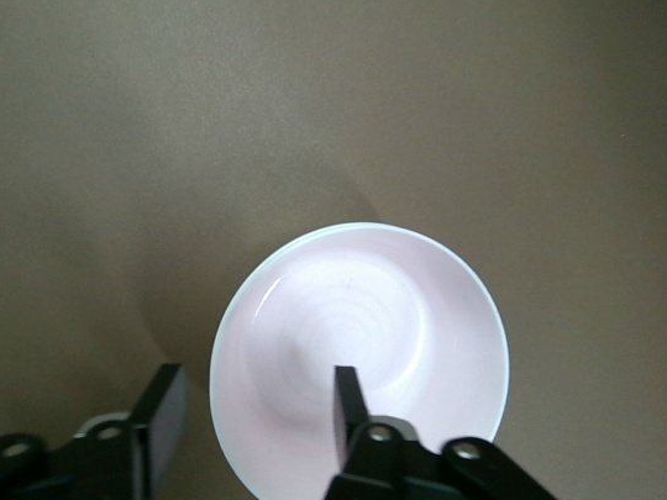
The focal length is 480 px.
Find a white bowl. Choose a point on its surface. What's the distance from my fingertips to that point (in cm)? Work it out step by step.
Where the fingertips would meet: at (257, 389), depth ≈ 16.4 cm
White bowl: at (376, 299), depth ≈ 21.9 cm
Forward = object depth − fingertip depth = 21.9 − 16.4 = 5.5 cm
Right of the fingertips ≈ 5.1 cm
Down from the fingertips ≈ -2.1 cm
Straight-line distance = √(forward² + right² + down²) = √(5.5² + 5.1² + (-2.1)²) = 7.8 cm
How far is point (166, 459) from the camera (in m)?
0.137
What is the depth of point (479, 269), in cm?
24.0
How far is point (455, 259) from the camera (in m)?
0.195
